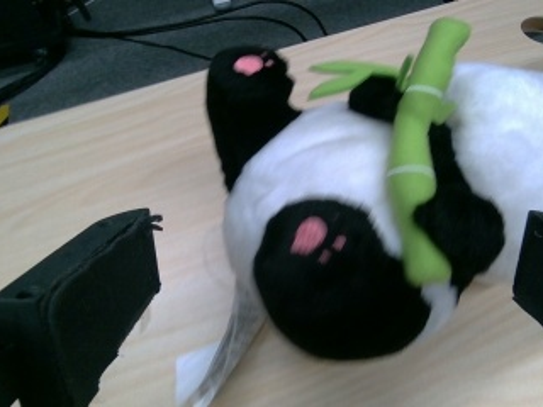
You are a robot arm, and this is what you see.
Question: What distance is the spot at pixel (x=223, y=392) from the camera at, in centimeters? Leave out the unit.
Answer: 21.3

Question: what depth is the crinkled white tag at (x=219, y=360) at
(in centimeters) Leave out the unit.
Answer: 21.9

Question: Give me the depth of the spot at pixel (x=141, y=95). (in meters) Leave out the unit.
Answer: 0.355

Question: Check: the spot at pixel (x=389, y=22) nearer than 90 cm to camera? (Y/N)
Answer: Y

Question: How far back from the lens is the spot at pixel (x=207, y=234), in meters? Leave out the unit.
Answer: 0.268

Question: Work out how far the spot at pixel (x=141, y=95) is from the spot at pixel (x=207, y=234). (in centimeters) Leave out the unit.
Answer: 16.8

